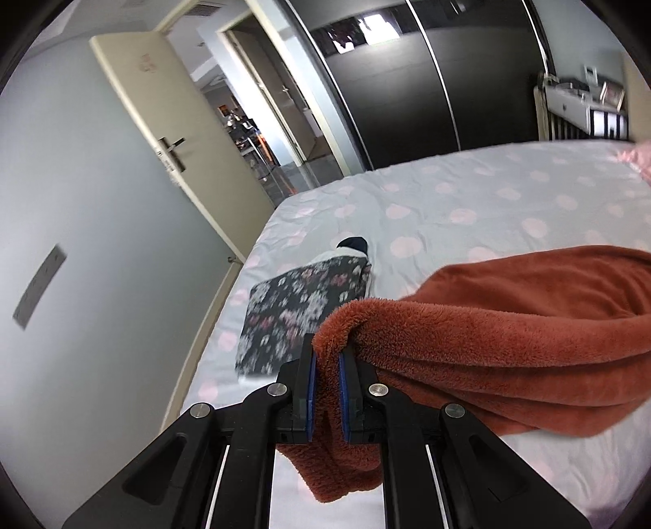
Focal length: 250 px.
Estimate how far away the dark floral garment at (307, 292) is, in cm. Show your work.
Actual size: about 30.1 cm
Edge pixels: (237, 357), (348, 256)
Apparent size = sqrt((348 - 237)^2 + (357 - 256)^2) = 150 px
Distance = focal length * actual size / apparent size = 250 * 30.1 / 150 = 50.2 cm
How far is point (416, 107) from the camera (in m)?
1.36
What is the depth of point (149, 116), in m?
0.96
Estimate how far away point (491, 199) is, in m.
0.54
